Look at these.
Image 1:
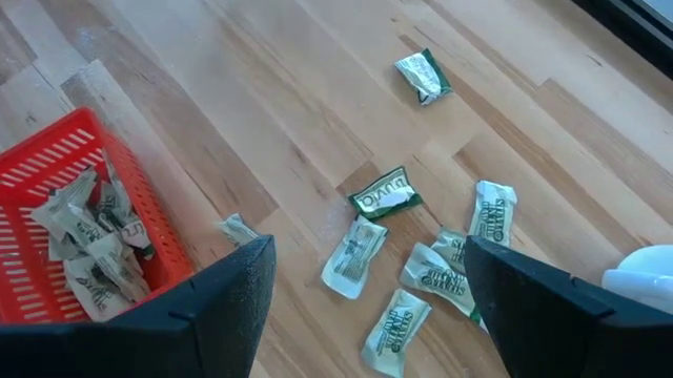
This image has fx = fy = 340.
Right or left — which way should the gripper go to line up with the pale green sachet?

right

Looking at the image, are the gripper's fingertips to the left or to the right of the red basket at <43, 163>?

right

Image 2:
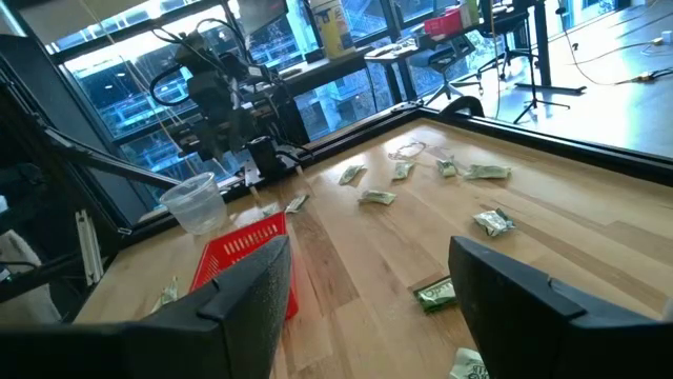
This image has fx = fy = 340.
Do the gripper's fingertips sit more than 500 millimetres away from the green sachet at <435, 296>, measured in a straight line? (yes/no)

No

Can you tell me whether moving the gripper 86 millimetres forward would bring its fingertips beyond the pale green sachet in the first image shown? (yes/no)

No

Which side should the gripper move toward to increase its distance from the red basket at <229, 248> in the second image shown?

right

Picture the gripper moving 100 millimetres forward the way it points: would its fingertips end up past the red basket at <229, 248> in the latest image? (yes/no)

No

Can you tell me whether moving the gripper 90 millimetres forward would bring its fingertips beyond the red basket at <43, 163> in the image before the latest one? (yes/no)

No

